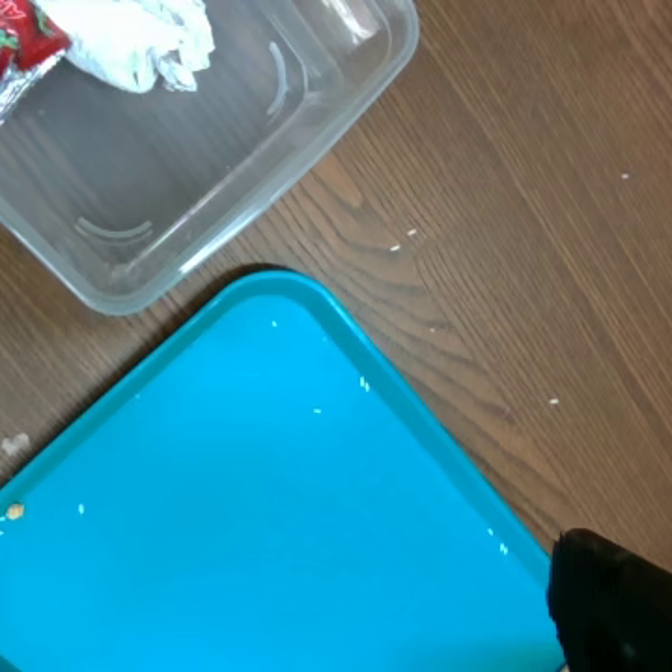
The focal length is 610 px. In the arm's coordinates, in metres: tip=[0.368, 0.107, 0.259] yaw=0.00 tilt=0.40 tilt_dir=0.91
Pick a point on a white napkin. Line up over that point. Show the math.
White napkin: at (142, 38)
Spot straight below the gripper: (146, 335)
Gap right in the picture ≈ -0.003 m
Gap up in the picture ≈ 0.144 m
Picture right, in the arm's axes = (cos(yaw), sin(yaw)) = (cos(0.00), sin(0.00)) = (1.000, 0.000)
Picture up, in the arm's axes = (-sin(yaw), cos(yaw)) = (0.000, 1.000)
Move = gap right · picture right + gap up · picture up = -0.003 · (1.000, 0.000) + 0.144 · (0.000, 1.000) = (-0.003, 0.144) m
New position = tip + move = (0.368, 0.107) + (-0.003, 0.144) = (0.365, 0.251) m
Length of the move = √((-0.003)² + 0.144²) = 0.144 m
Lined up before the move (within 0.02 m)? 0.144 ≥ 0.02, so no
